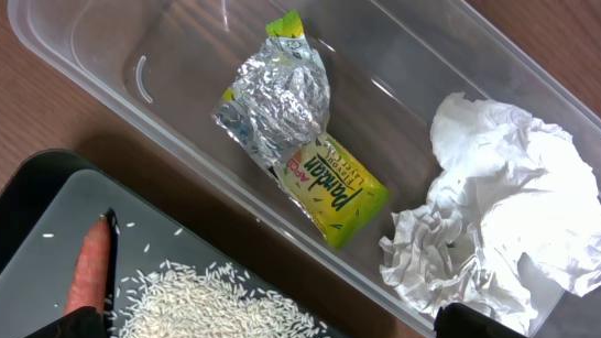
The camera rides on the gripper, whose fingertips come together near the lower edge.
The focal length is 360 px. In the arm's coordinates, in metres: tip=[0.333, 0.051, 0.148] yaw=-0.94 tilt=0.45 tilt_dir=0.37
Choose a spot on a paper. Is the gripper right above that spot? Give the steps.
Paper: pixel (513, 205)
Where the gripper would land: (238, 241)
Error right in the image ≈ 0.156 m
Error up in the image ≈ 0.029 m
Image right, in the arm's axes = (cos(yaw), sin(yaw)) = (cos(-0.94), sin(-0.94)) = (0.590, -0.808)
Image up, in the arm's axes = (-sin(yaw), cos(yaw)) = (0.808, 0.590)
Move = error right × image right + error up × image up = 0.156 × (0.590, -0.808) + 0.029 × (0.808, 0.590) = (0.115, -0.109) m
Target = tip + move = (0.333, 0.051) + (0.115, -0.109) = (0.448, -0.058) m
Distance to move = √(0.115² + (-0.109)²) = 0.158 m
Lined up (within 0.02 m)? 0.158 ≥ 0.02, so no
